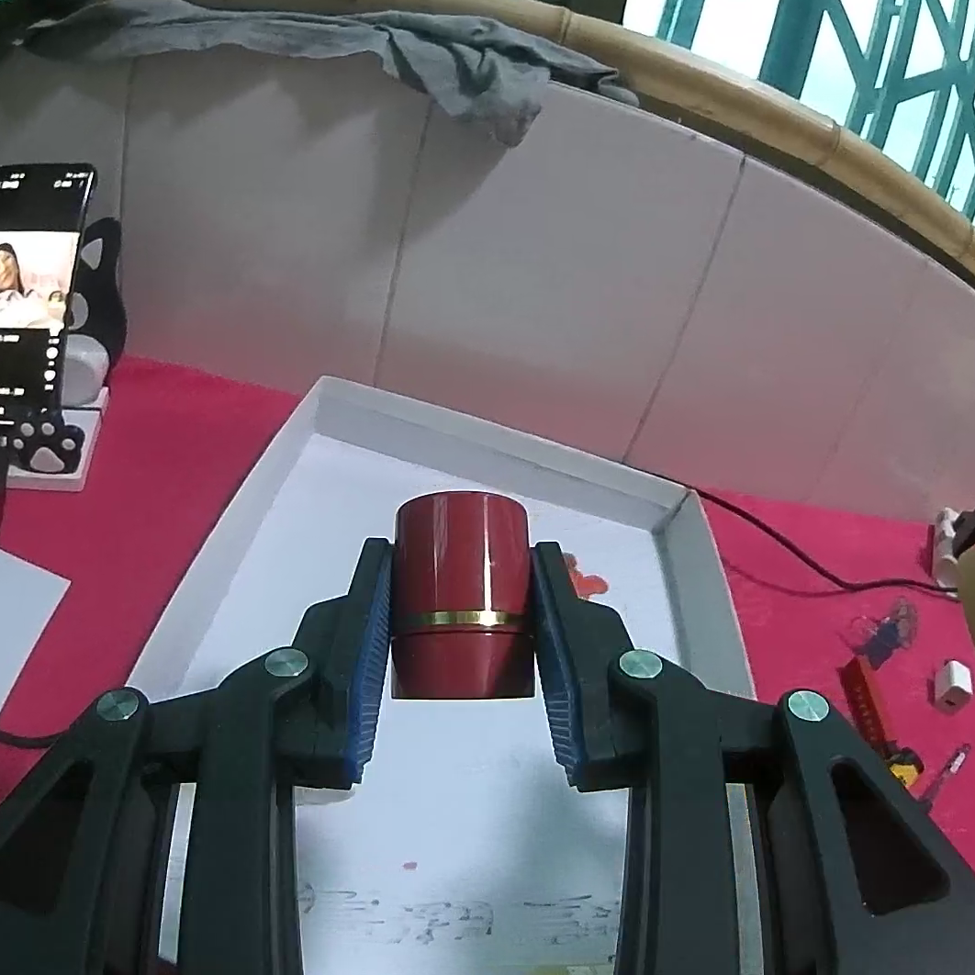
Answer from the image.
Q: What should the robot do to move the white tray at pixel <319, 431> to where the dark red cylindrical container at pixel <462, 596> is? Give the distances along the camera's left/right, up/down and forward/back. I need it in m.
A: 0.087 meters to the right, then 0.026 meters down, then 0.252 meters back.
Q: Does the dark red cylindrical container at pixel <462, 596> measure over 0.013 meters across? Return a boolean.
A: True
